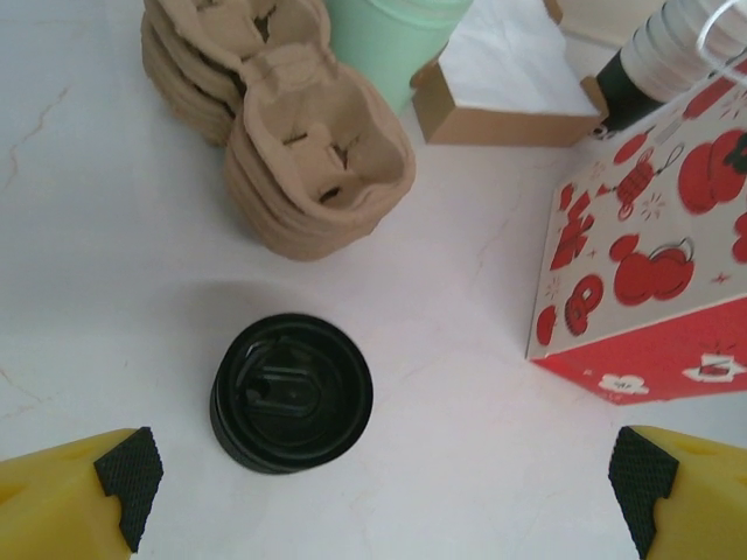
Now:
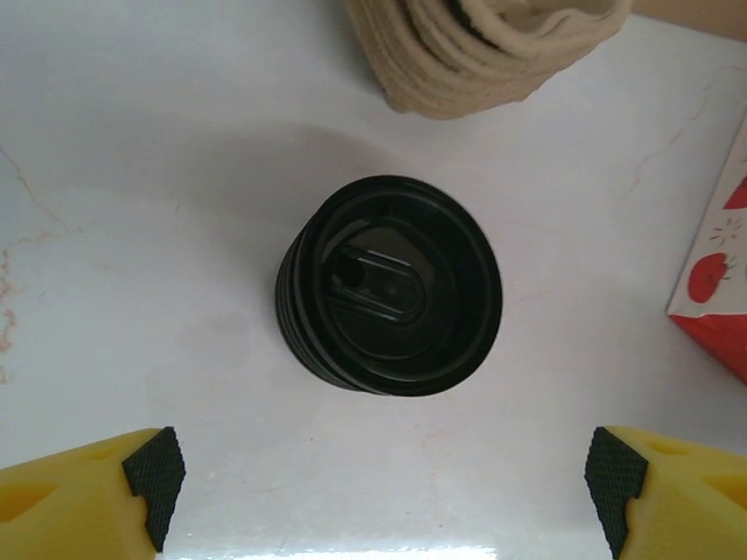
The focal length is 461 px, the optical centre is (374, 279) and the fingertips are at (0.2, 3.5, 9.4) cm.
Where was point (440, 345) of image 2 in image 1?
[335, 425]
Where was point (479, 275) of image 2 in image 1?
[353, 370]
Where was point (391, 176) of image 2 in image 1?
[276, 315]
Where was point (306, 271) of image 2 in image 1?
[226, 396]
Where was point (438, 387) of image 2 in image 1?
[334, 456]
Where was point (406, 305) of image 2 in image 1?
[305, 402]
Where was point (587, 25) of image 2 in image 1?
[386, 192]
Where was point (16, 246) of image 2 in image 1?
[1, 422]
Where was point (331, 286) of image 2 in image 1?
[247, 402]
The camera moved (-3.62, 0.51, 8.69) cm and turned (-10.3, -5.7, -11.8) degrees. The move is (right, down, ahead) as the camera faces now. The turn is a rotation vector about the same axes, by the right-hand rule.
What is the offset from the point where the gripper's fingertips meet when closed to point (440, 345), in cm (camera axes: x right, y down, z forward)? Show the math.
Match in image 1: (335, 425)
Lens distortion: small
With the camera's turn undone = (335, 425) rotated by (10.3, 5.7, 11.8) degrees = (362, 332)
Shift in x = 362 - 440 = -78 px
Pixels from centre = 362 - 374 = -12 px
Depth = (focal length · move right - pixels from centre · move ahead) / shift = (461 · (-3.62) - (-12) · 8.69) / (-78) = (-1668.82 - (-104.28)) / (-78) = -1564.54 / (-78) = 20.1 cm
Right of the camera = (x - centre x) · depth / focal length = (440 - 374) · 20.1 / 461 = 2.9 cm
Down from the camera = (y - centre y) · depth / focal length = (345 - 279) · 20.1 / 461 = 2.9 cm
Offset = (right, down, depth) - fingertips = (2.9, 2.9, 20.1) - (0.2, 3.5, 9.4) = (2.7, -0.6, 10.7) cm
Between the fingers? no
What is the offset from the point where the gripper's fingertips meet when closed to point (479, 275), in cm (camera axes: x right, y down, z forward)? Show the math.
Match in image 1: (353, 370)
Lens distortion: small
With the camera's turn undone = (353, 370) rotated by (10.3, 5.7, 11.8) degrees = (389, 285)
Shift in x = 389 - 479 = -90 px
Pixels from centre = 389 - 374 = 15 px
Depth = (focal length · move right - pixels from centre · move ahead) / shift = (461 · (-3.62) - 15 · 8.69) / (-90) = (-1668.82 - 130.35) / (-90) = -1799.17 / (-90) = 20.0 cm
Right of the camera = (x - centre x) · depth / focal length = (479 - 374) · 20.0 / 461 = 4.6 cm
Down from the camera = (y - centre y) · depth / focal length = (275 - 279) · 20.0 / 461 = -0.2 cm
Offset = (right, down, depth) - fingertips = (4.6, -0.2, 20.0) - (0.2, 3.5, 9.4) = (4.4, -3.7, 10.6) cm
Between the fingers? no
